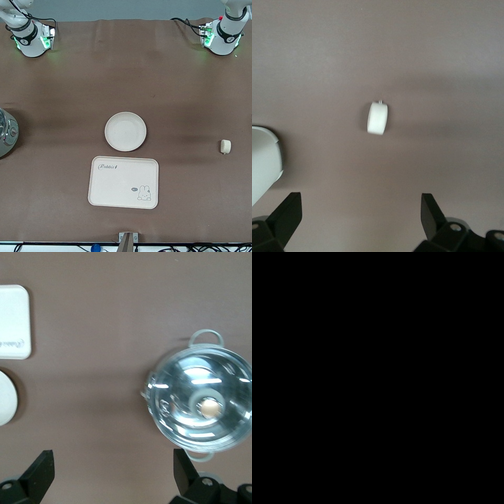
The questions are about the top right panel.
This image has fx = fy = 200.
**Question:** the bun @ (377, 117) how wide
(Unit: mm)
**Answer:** 39 mm

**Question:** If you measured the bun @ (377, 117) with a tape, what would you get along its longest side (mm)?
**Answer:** 70 mm

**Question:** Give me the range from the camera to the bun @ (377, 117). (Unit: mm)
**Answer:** 408 mm

